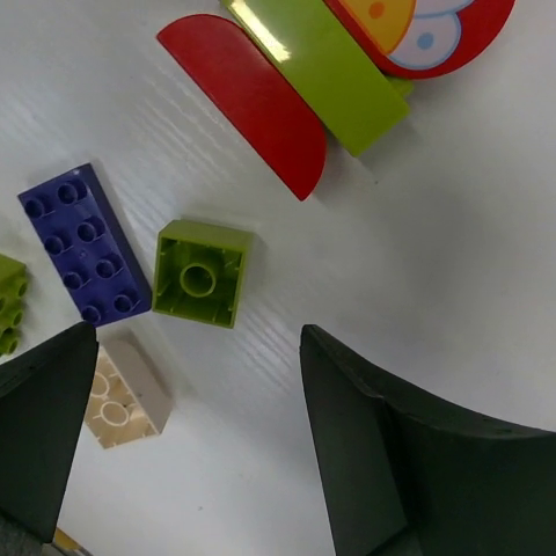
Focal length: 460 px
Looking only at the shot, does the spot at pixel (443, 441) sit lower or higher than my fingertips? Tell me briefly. In the shot, the spot at pixel (443, 441) appears lower than the fingertips.
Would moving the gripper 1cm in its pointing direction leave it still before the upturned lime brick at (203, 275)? yes
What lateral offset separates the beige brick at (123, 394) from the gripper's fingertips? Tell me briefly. 3.3cm left or so.
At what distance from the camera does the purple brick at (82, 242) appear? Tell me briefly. It's about 17.6cm away.
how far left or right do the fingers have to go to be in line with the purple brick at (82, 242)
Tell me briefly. 4.5cm left or so.
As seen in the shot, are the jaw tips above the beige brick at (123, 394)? Yes.
